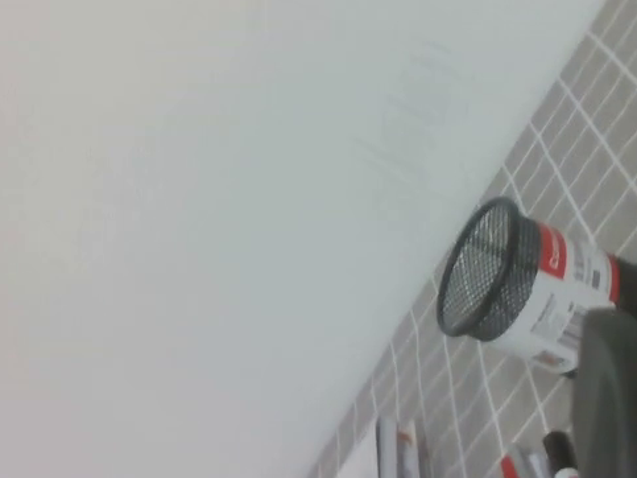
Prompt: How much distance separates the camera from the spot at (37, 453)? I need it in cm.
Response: 102.9 centimetres

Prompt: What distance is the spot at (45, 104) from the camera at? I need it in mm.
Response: 804 millimetres

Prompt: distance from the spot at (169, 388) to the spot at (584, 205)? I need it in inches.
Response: 22.1 inches

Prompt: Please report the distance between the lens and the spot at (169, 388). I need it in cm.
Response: 96.5 centimetres

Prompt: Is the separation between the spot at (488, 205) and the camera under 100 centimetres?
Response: yes

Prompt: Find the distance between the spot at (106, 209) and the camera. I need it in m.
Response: 0.857 metres

